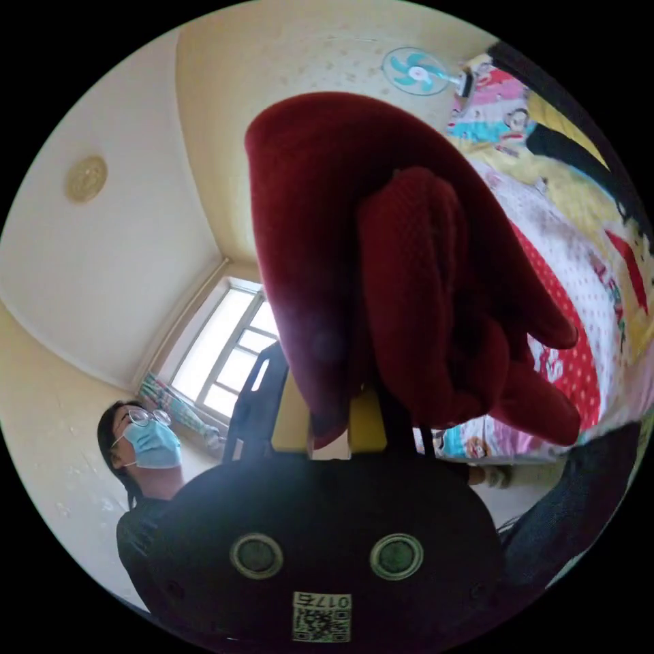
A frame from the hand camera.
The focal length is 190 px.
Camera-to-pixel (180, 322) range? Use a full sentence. The camera is separated from pixel (180, 322) by 1.87 m.
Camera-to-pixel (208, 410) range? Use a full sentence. The camera is separated from pixel (208, 410) by 1.65 m.
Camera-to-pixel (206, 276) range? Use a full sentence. The camera is separated from pixel (206, 276) by 2.14 m.
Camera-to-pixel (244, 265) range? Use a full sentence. The camera is separated from pixel (244, 265) by 2.29 m.
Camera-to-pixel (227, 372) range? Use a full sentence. The camera is separated from pixel (227, 372) by 1.92 m.
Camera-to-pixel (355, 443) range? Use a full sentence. The camera is separated from pixel (355, 443) by 0.06 m.
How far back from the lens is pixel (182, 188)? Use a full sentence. Measured from the camera, pixel (182, 188) is 1.24 m away.
